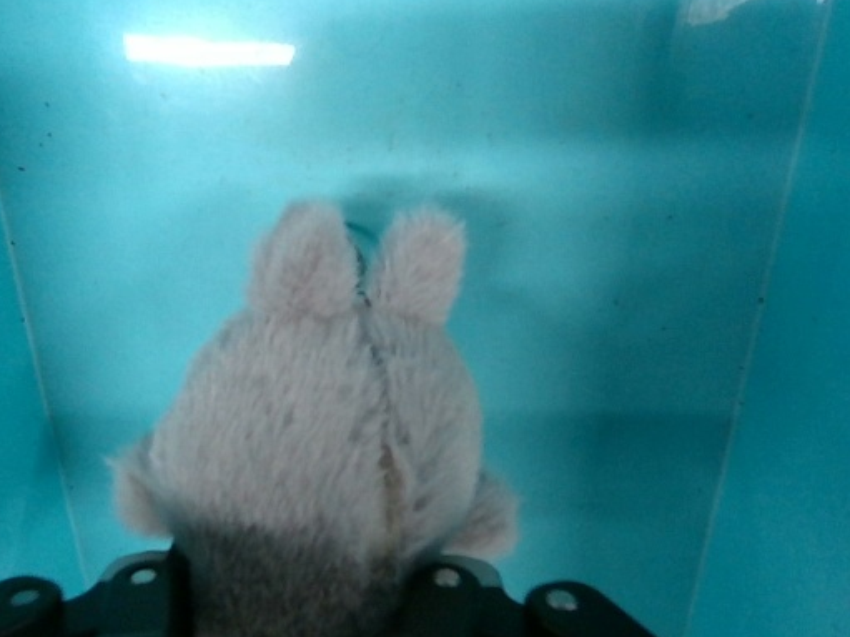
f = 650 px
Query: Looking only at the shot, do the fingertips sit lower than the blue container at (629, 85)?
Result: yes
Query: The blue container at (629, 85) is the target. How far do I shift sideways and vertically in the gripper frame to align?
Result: right by 8.0 cm and up by 11.7 cm
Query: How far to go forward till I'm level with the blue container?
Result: 0.8 cm
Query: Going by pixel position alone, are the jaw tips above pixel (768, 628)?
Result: yes
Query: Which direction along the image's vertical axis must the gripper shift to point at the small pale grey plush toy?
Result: up
